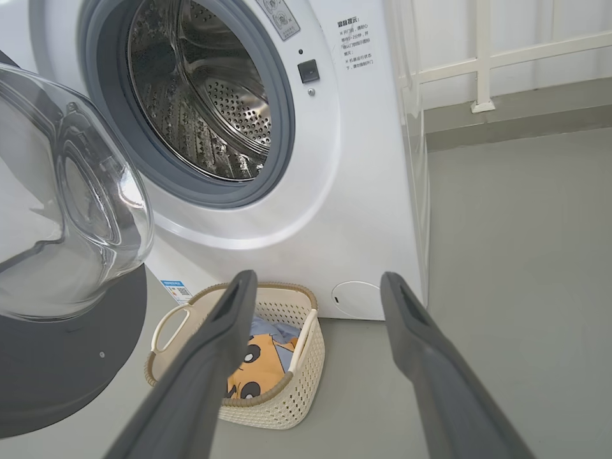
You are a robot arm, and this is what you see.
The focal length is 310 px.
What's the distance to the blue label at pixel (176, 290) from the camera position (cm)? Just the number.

71.8

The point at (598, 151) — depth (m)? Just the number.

0.789

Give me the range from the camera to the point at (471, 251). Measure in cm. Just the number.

65.7

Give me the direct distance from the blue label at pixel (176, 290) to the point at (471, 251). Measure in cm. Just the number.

65.2

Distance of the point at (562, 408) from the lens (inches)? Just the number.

15.3

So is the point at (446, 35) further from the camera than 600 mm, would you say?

Yes.

